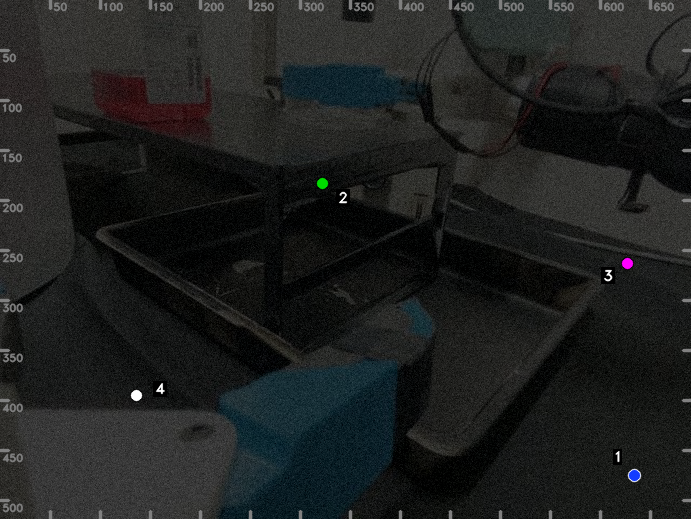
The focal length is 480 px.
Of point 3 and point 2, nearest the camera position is point 2.
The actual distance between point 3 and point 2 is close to 47.6 centimeters.
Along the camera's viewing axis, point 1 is 30.1 centimeters out.
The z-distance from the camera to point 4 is 32.1 centimeters.
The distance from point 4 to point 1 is 31.8 centimeters.
